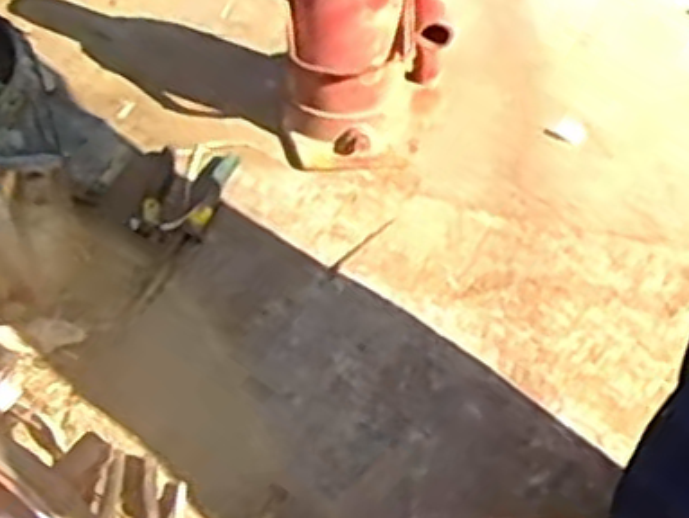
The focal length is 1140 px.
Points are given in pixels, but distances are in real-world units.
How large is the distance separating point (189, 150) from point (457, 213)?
302 millimetres

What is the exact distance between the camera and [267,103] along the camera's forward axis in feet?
4.241

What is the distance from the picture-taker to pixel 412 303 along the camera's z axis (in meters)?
1.054

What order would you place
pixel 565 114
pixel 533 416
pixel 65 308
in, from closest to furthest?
pixel 533 416
pixel 65 308
pixel 565 114

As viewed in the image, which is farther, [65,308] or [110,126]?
[110,126]

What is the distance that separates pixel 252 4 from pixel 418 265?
52.3 cm

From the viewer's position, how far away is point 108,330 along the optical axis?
3.430 feet

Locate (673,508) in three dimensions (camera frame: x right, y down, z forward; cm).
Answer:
(20.2, 15.3, 71.1)

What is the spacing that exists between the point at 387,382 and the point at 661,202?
35.1 cm

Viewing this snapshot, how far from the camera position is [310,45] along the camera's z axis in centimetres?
110.5

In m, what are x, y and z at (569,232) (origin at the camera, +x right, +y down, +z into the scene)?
(0.216, -0.025, 1.102)

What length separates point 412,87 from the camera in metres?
1.185

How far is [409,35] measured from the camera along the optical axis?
114.6 cm

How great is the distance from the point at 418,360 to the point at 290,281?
156 millimetres

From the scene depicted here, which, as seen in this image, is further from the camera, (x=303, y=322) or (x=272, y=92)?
(x=272, y=92)

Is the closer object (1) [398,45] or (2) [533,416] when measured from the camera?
(2) [533,416]

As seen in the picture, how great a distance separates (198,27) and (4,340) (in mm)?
536

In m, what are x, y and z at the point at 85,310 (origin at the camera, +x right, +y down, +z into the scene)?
(-0.239, 0.047, 1.053)

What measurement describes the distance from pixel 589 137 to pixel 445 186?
181mm

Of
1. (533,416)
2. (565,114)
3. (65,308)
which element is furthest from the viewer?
(565,114)

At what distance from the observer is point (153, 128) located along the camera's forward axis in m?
1.266

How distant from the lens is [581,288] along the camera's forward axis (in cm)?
105.6

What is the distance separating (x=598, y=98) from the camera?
1272 mm
